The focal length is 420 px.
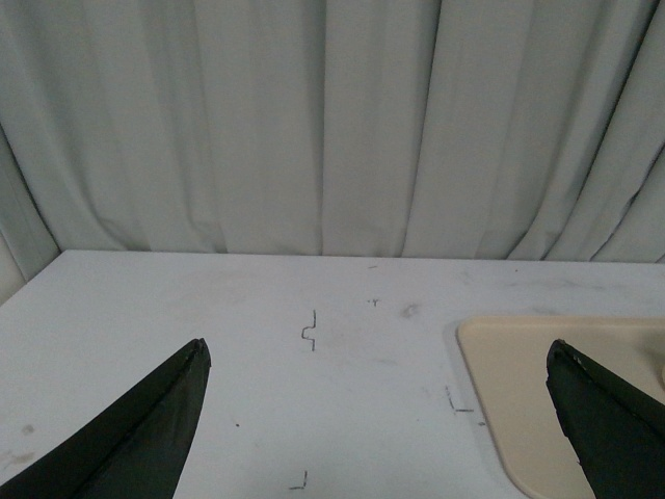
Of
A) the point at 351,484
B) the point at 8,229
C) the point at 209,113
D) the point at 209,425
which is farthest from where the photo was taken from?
the point at 8,229

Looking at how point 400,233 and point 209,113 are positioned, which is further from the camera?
point 400,233

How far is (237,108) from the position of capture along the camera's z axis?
484mm

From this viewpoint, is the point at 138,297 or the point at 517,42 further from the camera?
the point at 138,297

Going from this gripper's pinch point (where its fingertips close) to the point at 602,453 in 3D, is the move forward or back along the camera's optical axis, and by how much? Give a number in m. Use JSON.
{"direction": "back", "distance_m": 0.019}

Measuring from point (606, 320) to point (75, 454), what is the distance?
1.895 feet

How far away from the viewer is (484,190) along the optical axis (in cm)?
54.1

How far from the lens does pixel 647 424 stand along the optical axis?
0.072m

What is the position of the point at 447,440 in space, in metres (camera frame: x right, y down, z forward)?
(0.102, 0.163, 0.365)

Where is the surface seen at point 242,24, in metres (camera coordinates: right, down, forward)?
(-0.095, -0.243, 0.434)

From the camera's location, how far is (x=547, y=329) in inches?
19.36

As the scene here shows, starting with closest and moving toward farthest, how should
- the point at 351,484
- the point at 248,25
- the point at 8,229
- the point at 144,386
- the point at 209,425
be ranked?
the point at 144,386, the point at 351,484, the point at 209,425, the point at 248,25, the point at 8,229

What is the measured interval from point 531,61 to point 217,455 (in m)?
0.512

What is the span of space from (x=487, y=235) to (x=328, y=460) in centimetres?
39.4

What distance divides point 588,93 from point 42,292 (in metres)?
0.721

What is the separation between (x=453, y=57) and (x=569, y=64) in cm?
13.8

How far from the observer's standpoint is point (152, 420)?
0.074 m

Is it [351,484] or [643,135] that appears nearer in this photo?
[351,484]

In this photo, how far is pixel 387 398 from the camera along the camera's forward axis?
15.90 inches

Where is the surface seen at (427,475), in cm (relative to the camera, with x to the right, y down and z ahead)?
(7.8, 18.0, 33.7)

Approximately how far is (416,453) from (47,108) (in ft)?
1.817

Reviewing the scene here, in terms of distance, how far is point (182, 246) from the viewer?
621mm

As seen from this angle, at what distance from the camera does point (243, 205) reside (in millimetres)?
566

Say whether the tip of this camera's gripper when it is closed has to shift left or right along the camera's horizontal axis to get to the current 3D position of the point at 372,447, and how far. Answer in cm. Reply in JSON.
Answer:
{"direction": "right", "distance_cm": 2.6}

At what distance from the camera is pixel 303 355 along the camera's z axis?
1.491 feet

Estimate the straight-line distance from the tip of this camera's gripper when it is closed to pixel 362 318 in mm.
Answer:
410

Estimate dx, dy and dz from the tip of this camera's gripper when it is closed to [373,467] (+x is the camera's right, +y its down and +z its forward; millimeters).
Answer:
(25, 154, 241)
